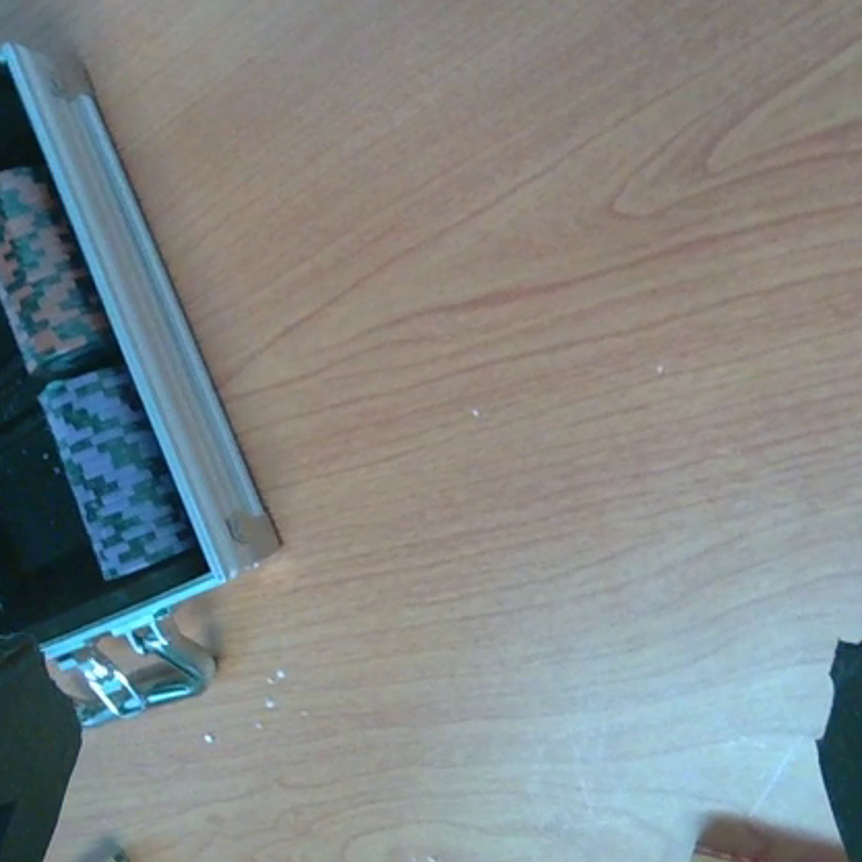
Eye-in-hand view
Query: In this image, how far are the gripper's fingertips from the case handle?
A) 5.9cm
B) 15.3cm
C) 24.5cm
D) 9.5cm
Result: C) 24.5cm
